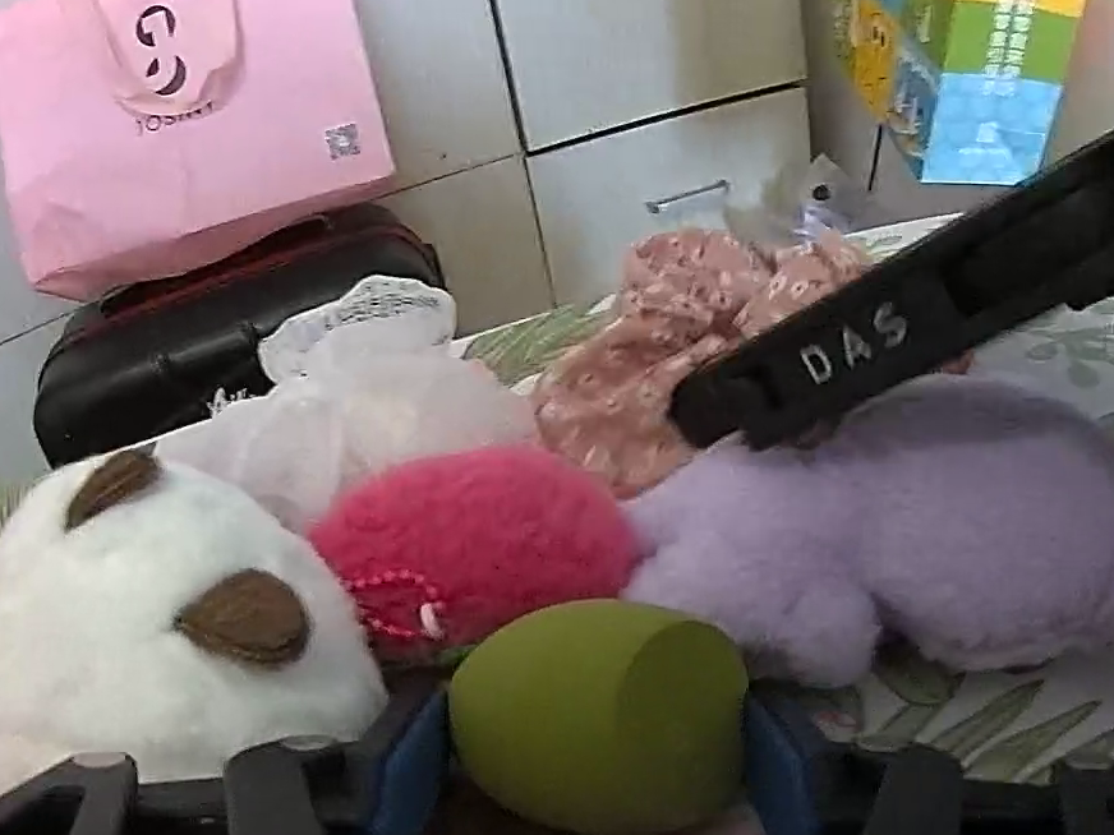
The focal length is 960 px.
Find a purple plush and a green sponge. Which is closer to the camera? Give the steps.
Purple plush: at (969, 516), depth ~ 15.4 cm
Green sponge: at (599, 718), depth ~ 12.3 cm
Compare the depths: 12.3 < 15.4
Closer to the camera: green sponge
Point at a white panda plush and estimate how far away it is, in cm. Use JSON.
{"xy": [144, 614], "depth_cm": 12.7}
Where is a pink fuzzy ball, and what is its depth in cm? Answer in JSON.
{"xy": [457, 545], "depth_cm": 17.0}
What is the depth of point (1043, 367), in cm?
24.9
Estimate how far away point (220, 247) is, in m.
0.716
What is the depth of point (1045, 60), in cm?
57.3
